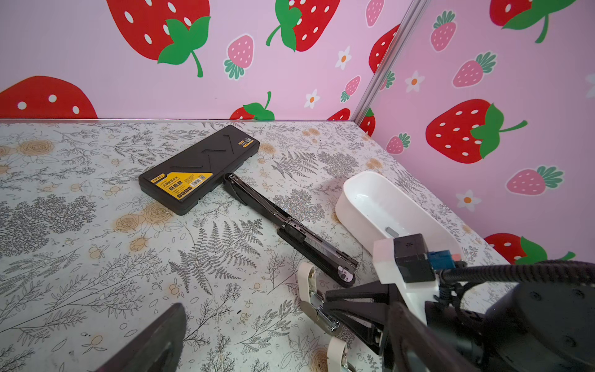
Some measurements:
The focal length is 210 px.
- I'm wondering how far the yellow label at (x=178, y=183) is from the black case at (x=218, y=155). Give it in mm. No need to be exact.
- 103 millimetres
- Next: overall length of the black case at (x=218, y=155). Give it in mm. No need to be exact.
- 242 millimetres
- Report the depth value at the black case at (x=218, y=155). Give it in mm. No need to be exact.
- 421 millimetres
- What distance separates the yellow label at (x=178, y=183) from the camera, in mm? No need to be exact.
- 345 millimetres
